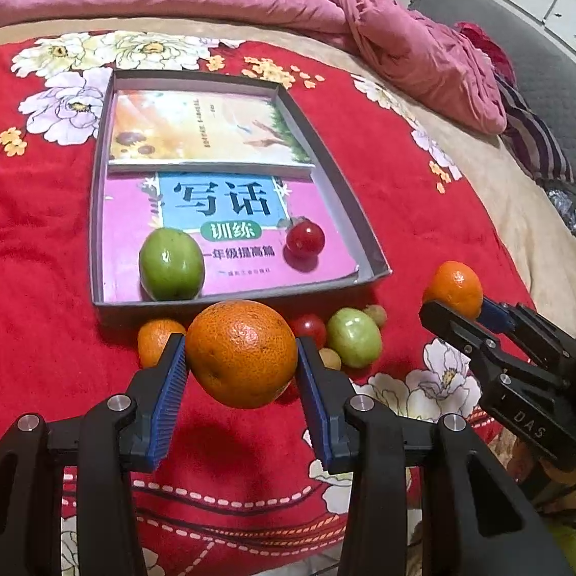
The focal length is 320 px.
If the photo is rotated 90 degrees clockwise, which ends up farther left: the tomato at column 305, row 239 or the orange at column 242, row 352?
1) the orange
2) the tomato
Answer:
1)
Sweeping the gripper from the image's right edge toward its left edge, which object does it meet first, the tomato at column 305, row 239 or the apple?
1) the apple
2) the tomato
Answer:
2)
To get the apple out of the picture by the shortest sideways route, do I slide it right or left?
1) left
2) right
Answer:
1)
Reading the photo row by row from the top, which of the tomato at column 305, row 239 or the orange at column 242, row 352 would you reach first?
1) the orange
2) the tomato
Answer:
2)
